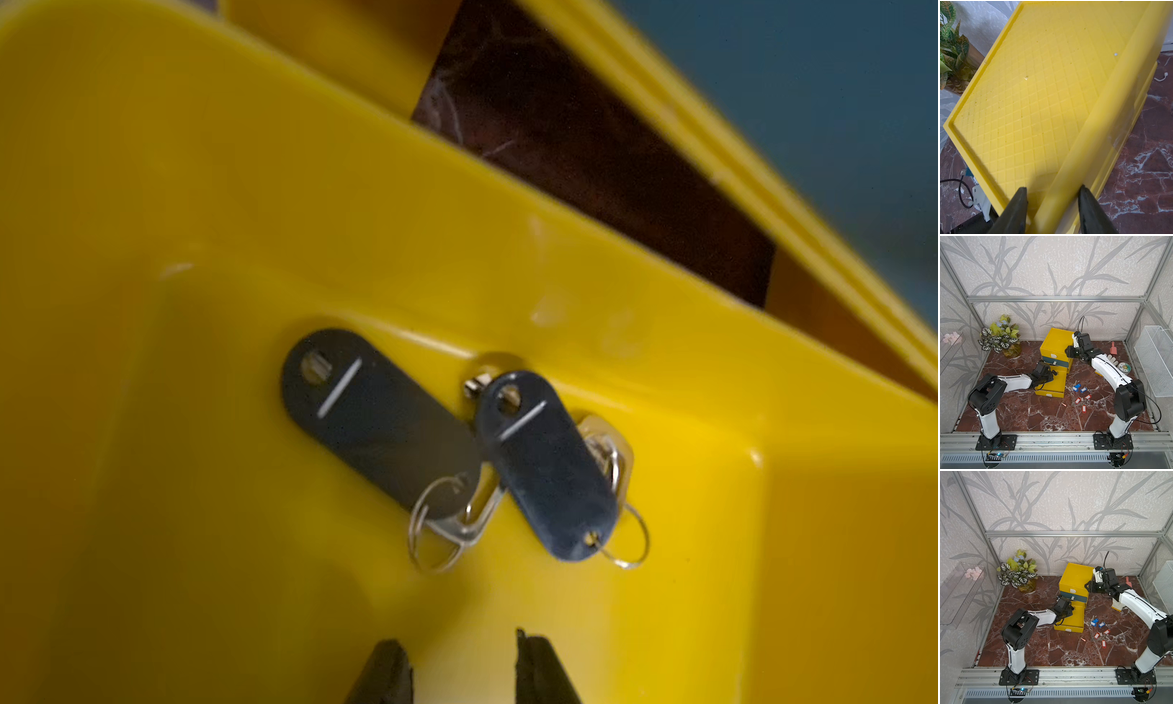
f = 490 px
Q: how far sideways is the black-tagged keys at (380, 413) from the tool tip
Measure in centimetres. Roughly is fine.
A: Left 2 centimetres.
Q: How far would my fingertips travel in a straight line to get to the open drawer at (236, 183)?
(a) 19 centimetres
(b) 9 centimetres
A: (b) 9 centimetres
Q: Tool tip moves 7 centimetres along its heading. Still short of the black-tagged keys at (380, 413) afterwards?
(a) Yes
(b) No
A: (b) No
